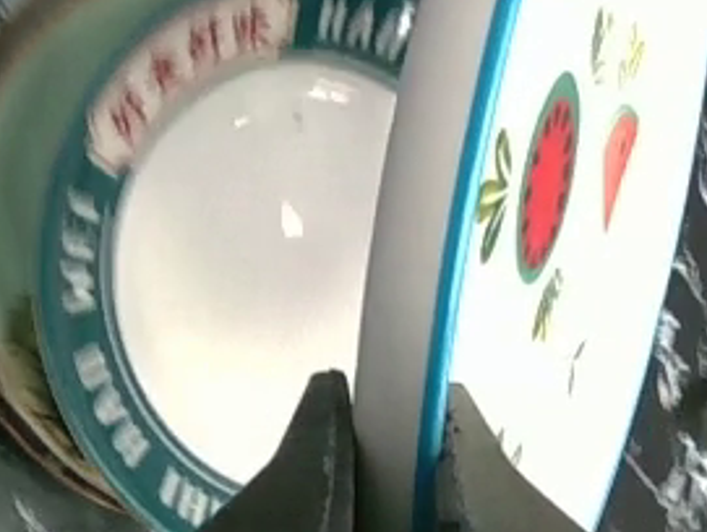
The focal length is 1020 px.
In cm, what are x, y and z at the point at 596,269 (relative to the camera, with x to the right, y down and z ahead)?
(5.7, 0.1, 23.5)

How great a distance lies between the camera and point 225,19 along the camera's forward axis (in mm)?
321

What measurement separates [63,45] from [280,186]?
3.32 inches

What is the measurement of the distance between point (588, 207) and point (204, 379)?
0.156 metres

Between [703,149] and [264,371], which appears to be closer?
[264,371]

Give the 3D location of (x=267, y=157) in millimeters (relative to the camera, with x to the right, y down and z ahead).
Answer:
(-29, -37, 355)

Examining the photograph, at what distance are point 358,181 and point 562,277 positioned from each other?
0.548 ft

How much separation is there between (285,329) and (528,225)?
176 millimetres

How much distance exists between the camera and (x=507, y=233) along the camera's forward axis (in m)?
0.182

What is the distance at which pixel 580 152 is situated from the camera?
0.698ft

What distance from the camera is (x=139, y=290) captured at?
12.45 inches

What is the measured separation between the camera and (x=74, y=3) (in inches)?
13.00

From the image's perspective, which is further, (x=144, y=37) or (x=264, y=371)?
(x=264, y=371)

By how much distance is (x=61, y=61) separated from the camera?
12.83 inches

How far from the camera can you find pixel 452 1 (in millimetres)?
120

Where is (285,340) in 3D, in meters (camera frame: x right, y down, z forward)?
(-0.023, 0.026, 0.356)

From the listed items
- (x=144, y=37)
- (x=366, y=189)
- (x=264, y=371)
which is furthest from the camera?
(x=366, y=189)

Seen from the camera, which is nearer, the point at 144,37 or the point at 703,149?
the point at 144,37

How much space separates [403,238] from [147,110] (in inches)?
8.25

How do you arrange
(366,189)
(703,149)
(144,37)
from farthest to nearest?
(703,149) > (366,189) > (144,37)

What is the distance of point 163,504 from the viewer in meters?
0.301

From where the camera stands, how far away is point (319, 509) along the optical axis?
0.315 ft
